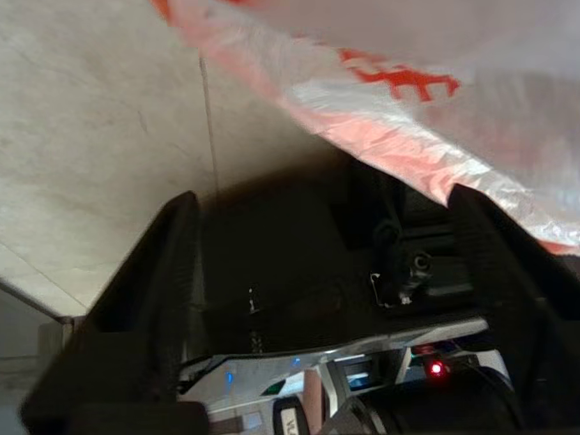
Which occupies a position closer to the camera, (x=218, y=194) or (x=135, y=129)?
(x=135, y=129)

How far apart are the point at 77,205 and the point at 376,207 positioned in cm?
37.4

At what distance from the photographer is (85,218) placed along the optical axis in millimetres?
560

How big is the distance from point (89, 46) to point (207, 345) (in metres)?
0.30

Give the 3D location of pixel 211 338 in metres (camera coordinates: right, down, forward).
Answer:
(-0.082, 0.126, 0.428)

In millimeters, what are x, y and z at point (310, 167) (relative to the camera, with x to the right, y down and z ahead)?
(26, -66, 556)

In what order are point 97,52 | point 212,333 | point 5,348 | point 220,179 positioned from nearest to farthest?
point 97,52, point 212,333, point 220,179, point 5,348

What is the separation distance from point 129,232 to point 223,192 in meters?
0.16

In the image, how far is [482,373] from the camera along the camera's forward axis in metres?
0.46

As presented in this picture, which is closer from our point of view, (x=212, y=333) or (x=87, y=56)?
(x=87, y=56)

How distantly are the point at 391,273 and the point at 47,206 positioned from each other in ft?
1.41

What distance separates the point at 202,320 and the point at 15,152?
0.855 feet

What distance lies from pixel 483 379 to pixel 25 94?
538mm

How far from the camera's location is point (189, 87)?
0.40 meters

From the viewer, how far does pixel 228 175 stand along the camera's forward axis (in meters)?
0.54

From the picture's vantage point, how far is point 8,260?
2.025 ft

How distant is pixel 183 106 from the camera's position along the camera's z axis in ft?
1.37

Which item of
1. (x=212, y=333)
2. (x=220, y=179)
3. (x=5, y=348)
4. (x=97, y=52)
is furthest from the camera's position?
(x=5, y=348)

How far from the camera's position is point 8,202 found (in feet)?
1.63

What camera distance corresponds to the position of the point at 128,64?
0.36 meters

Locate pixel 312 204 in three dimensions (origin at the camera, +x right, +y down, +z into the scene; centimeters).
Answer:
(2.3, -1.4, 44.6)

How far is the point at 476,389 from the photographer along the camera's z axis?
17.31 inches

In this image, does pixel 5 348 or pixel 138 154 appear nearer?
pixel 138 154
